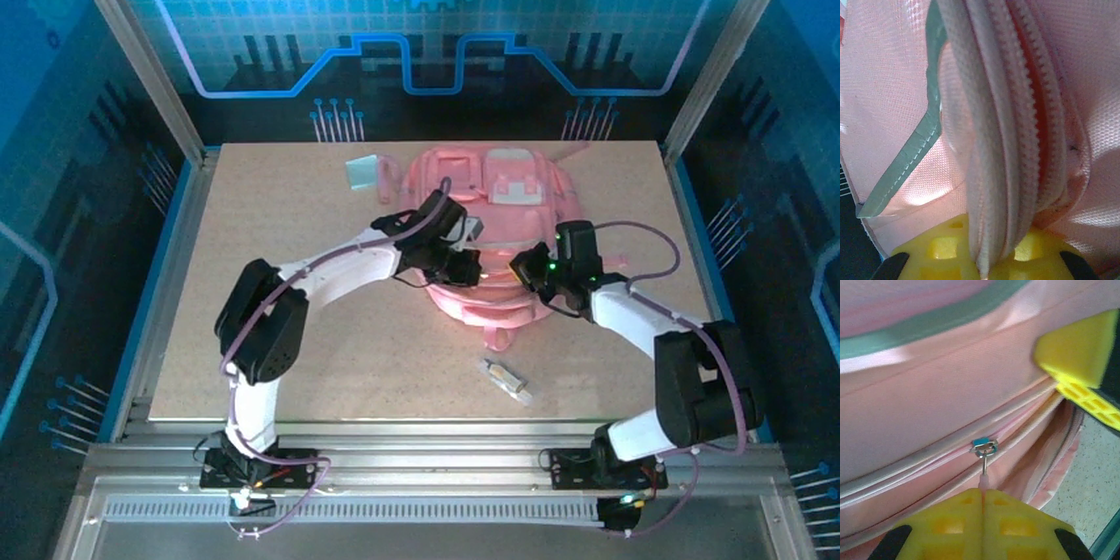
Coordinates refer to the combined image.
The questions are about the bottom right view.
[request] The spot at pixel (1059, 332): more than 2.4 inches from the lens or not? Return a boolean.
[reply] True
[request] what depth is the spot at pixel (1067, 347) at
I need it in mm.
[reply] 109 millimeters
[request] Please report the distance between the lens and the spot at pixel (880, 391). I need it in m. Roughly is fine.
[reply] 0.09 meters
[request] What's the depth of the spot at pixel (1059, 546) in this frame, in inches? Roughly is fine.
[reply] 2 inches
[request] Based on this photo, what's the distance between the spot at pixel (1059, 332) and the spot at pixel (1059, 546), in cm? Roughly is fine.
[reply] 10 centimeters
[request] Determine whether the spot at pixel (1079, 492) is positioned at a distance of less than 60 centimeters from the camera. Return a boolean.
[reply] True
